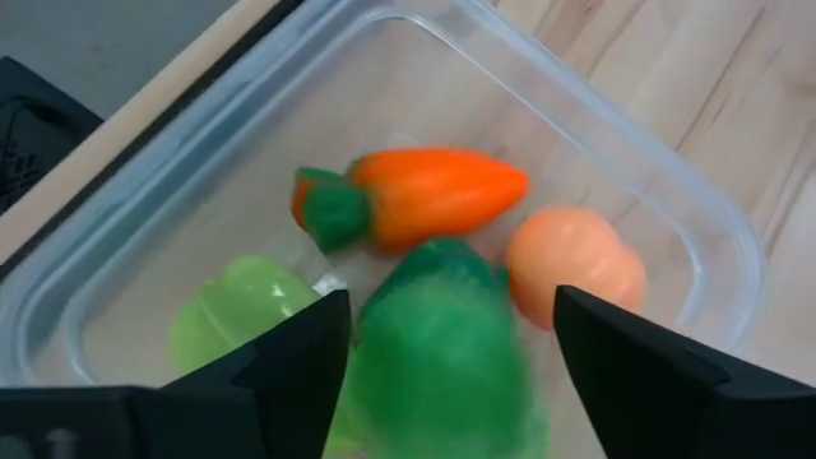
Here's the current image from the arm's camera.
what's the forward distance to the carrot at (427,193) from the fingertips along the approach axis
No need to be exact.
4 centimeters
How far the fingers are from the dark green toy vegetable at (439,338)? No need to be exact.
1 centimeter
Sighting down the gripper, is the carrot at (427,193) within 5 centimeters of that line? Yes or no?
yes
